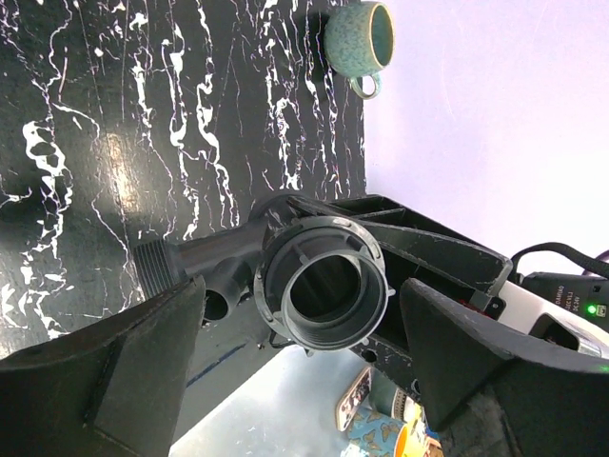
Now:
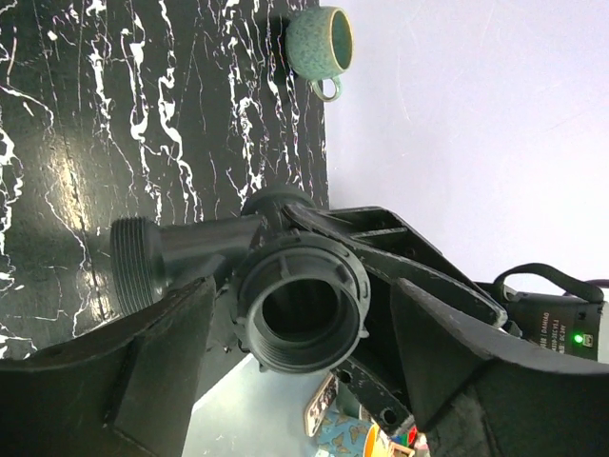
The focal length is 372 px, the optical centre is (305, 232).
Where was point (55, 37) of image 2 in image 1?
[101, 53]
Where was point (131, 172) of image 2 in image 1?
[171, 178]
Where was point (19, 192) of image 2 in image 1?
[69, 201]
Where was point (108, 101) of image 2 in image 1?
[149, 111]
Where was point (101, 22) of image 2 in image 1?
[143, 35]
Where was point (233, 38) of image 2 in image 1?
[271, 40]
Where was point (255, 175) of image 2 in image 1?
[291, 175]
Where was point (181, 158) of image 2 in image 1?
[218, 162]
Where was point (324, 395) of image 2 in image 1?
[356, 391]
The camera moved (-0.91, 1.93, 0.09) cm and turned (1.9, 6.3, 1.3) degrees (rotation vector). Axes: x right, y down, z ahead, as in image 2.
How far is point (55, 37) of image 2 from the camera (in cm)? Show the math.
Match in image 1: (101, 53)
Lens distortion: small
With the camera's turn undone = (101, 53) rotated by (-1.9, -6.3, -1.3) degrees = (44, 61)
Shift in y = 61 - 37 = 24 px
Pixels from centre = 61 - 232 = -171 px
Depth = (focal length × move down - pixels from centre × move ahead) / shift = (372 × 1.93 - (-171) × 0.09) / 24 = (717.96 - (-15.39)) / 24 = 733.35 / 24 = 30.6 cm
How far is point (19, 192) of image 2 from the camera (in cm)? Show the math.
Match in image 1: (69, 201)
Lens distortion: small
With the camera's turn undone = (69, 201) rotated by (-1.9, -6.3, -1.3) degrees = (7, 218)
Shift in y = 218 - 192 = 26 px
Pixels from centre = 218 - 232 = -14 px
Depth = (focal length × move down - pixels from centre × move ahead) / shift = (372 × 1.93 - (-14) × 0.09) / 26 = (717.96 - (-1.26)) / 26 = 719.22 / 26 = 27.7 cm
